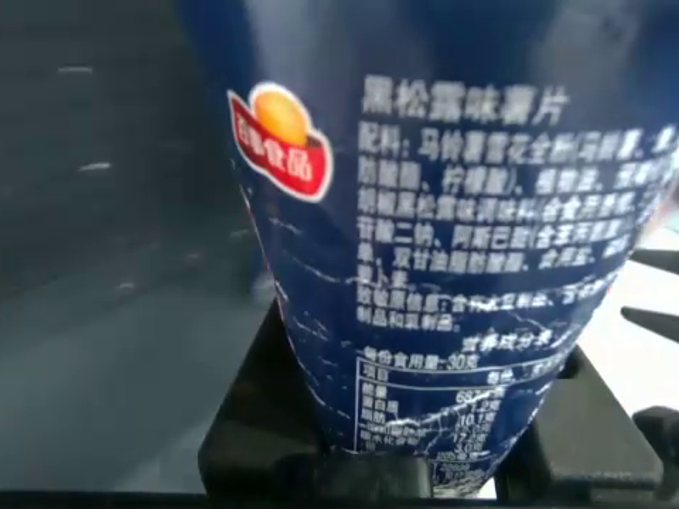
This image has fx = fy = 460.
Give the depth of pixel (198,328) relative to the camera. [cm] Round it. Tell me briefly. Around 44cm.
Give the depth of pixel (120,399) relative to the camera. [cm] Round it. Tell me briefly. Around 37cm.
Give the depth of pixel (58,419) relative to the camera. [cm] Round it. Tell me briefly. Around 35cm.
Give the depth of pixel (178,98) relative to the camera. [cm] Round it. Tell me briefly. Around 39cm.
